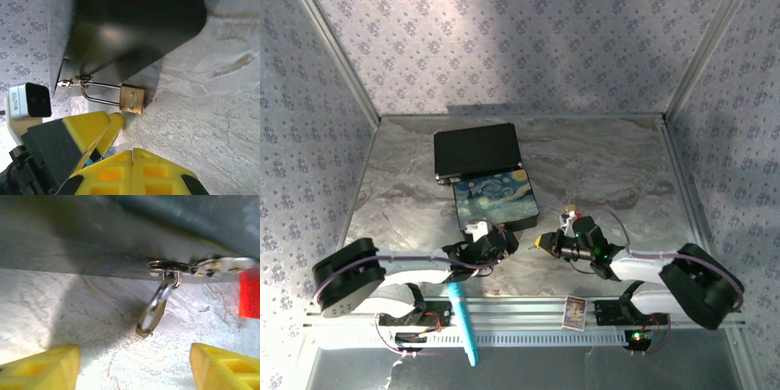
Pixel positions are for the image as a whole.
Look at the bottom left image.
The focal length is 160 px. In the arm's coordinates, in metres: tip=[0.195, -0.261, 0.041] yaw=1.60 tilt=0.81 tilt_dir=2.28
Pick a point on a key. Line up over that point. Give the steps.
Key: pixel (249, 292)
Spot straight below the gripper: (111, 343)
Gap right in the picture ≈ 0.224 m
Gap up in the picture ≈ 0.039 m
Picture right, in the arm's axes = (cos(yaw), sin(yaw)) = (cos(1.60), sin(1.60)) = (-0.029, 1.000)
Picture up, in the arm's axes = (-sin(yaw), cos(yaw)) = (-1.000, -0.029)
Move = gap right * picture right + gap up * picture up = 0.224 * (-0.029, 1.000) + 0.039 * (-1.000, -0.029) = (-0.045, 0.223) m
New position = tip + move = (0.195, -0.261) + (-0.045, 0.223) = (0.150, -0.038) m
Length of the move = sqrt((-0.045)^2 + 0.223^2) = 0.227 m
Already lined up (within 0.02 m)? 0.227 >= 0.02, so no
